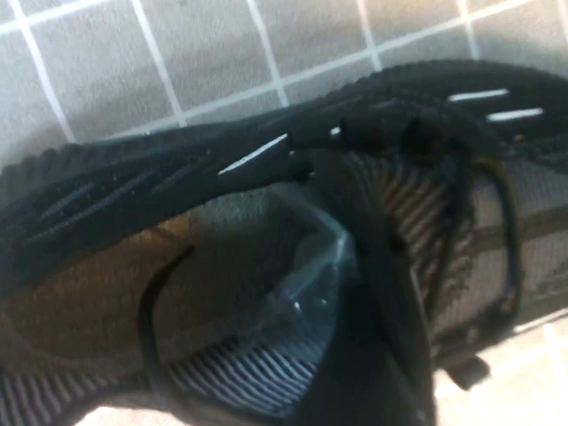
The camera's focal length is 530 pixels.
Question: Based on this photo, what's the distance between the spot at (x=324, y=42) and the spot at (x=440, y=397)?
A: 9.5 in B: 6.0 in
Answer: B

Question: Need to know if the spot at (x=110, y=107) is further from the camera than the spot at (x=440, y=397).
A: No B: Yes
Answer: A

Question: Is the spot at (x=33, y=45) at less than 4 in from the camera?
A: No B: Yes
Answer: A

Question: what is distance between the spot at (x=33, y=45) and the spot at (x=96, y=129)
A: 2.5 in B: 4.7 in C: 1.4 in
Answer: C

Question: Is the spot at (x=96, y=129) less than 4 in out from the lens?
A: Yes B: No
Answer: B

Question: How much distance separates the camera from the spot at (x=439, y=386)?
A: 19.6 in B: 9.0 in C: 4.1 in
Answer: B

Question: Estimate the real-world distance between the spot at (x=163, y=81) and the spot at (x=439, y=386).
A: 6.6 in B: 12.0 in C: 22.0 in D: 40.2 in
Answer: A

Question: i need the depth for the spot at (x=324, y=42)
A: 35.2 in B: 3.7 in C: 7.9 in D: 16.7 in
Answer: C

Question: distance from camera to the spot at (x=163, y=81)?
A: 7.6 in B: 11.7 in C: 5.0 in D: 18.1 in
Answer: A

